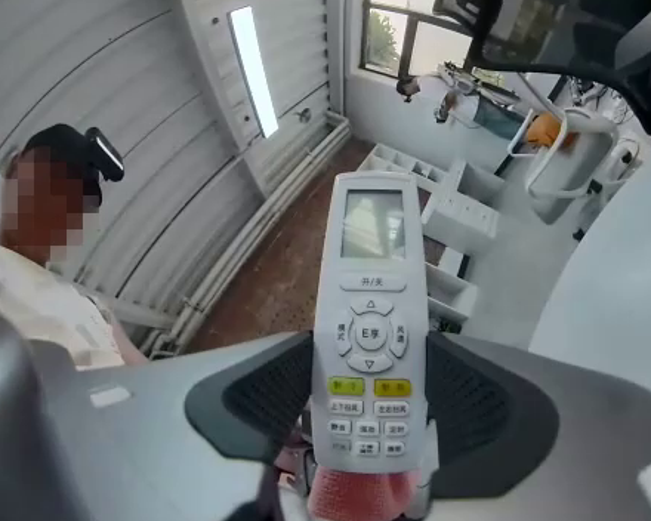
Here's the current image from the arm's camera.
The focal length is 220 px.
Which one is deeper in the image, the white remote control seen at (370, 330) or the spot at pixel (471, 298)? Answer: The spot at pixel (471, 298)
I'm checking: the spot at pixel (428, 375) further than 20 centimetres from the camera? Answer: No
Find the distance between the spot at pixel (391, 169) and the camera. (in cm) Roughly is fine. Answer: 298 centimetres
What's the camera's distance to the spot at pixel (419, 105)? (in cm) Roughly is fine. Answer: 236 centimetres
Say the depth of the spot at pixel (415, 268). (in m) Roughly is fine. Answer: 0.10 metres
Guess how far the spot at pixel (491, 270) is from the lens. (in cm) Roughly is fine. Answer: 185 centimetres
